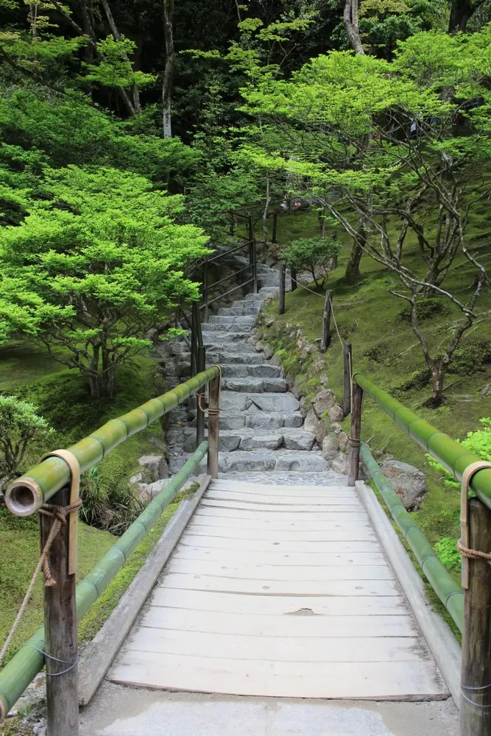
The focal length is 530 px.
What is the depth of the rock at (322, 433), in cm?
697.1
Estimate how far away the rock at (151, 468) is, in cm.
585.2
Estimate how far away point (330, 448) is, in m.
6.594
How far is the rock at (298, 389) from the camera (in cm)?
819.5
